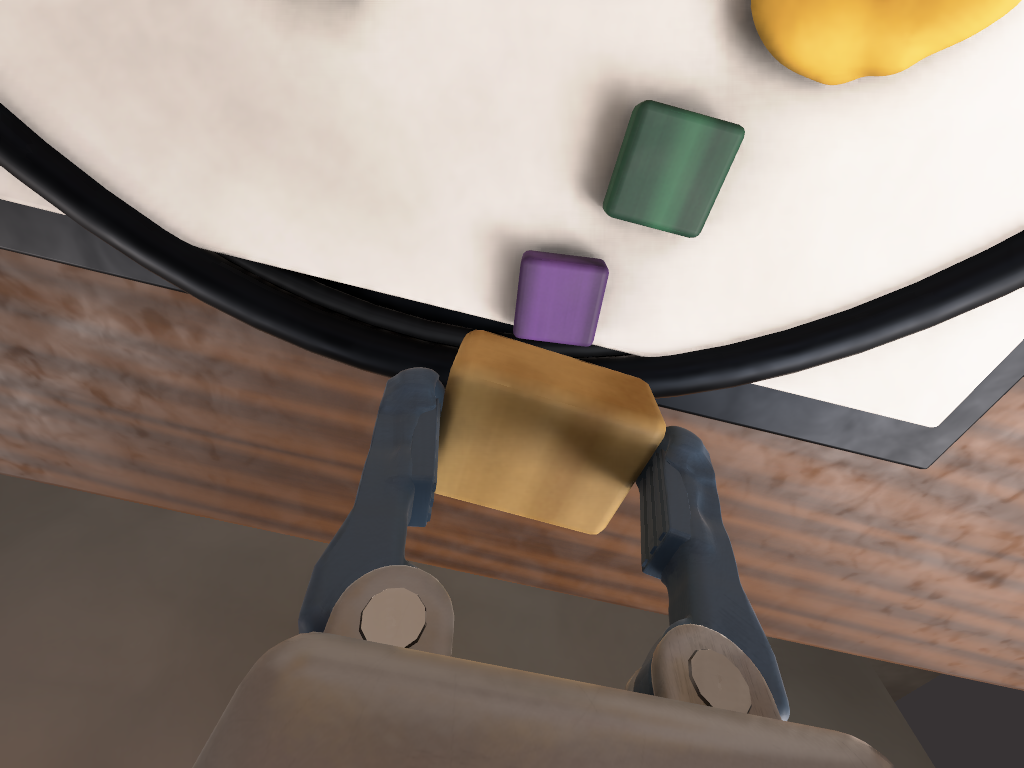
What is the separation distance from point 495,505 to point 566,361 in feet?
0.164

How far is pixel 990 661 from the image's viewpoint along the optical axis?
1.692ft

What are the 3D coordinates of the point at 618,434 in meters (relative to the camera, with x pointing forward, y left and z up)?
(0.109, -0.029, -0.014)

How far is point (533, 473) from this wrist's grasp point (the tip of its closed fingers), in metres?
0.014

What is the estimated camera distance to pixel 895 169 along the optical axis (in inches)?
9.11

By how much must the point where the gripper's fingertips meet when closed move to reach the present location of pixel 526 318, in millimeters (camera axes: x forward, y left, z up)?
(145, 0, 57)

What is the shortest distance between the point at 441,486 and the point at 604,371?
0.061 metres

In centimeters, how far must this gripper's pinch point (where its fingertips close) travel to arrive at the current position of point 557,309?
15.5

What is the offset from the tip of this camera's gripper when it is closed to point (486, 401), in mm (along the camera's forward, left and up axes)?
(-16, 17, 9)

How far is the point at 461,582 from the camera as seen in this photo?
1293 millimetres

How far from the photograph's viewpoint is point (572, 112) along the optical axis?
0.229 meters

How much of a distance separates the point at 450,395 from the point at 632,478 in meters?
0.058

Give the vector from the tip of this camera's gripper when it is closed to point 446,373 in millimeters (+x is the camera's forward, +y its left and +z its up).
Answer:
(184, 60, 21)

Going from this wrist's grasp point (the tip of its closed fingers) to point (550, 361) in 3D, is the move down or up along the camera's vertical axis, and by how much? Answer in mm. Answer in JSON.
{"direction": "up", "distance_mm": 20}

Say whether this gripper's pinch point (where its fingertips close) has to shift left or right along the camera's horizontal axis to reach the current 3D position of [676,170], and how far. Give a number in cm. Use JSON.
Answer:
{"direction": "right", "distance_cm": 7.9}

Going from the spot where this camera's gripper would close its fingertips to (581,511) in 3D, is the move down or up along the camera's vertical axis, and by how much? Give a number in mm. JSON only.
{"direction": "down", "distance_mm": 26}

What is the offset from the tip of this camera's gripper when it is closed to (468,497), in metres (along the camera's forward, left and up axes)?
(0.003, 0.023, -0.022)

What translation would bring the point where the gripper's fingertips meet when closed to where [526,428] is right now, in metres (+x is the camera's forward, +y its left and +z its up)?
(-0.012, 0.006, 0.001)

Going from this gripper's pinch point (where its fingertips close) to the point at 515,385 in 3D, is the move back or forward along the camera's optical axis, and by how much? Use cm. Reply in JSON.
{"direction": "back", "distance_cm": 1.8}

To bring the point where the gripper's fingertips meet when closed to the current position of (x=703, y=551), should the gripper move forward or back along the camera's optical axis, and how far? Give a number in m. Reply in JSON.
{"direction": "back", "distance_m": 0.037}
